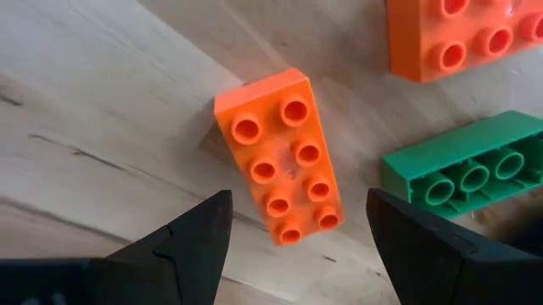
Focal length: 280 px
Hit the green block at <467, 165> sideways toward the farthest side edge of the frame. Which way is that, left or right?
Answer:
left
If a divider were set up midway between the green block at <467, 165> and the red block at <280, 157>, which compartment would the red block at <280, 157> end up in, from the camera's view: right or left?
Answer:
left
